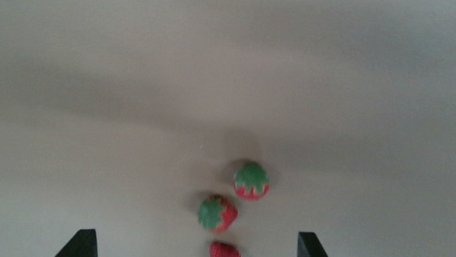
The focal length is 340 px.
Q: How much jaw opening does the red strawberry at pixel (217, 213) require (cm)? Round it.
A: Best guess: 3 cm.
